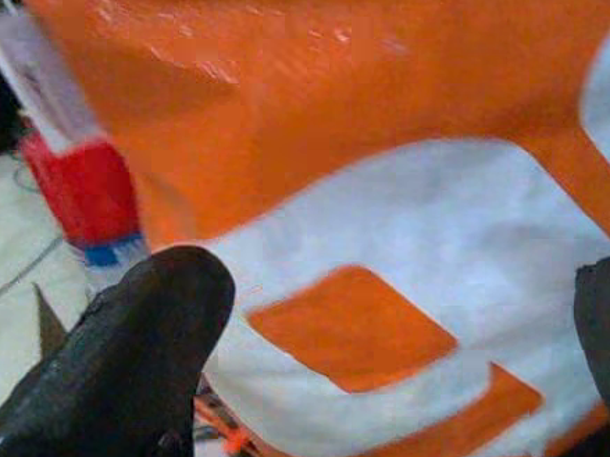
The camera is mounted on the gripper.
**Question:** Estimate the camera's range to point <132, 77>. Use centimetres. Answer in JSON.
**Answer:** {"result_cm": 17.9}

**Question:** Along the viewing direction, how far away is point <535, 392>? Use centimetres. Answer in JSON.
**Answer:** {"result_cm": 23.6}

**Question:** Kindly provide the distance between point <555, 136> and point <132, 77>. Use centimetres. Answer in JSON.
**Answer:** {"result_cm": 13.4}

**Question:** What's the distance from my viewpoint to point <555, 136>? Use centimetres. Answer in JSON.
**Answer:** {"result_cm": 17.8}

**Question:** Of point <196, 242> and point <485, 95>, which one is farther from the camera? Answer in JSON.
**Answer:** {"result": "point <196, 242>"}

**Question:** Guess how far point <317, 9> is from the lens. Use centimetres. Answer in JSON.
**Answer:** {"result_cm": 15.5}

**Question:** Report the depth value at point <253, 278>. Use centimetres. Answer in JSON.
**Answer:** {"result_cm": 19.7}

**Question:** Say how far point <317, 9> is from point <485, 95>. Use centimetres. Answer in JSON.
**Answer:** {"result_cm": 5.5}

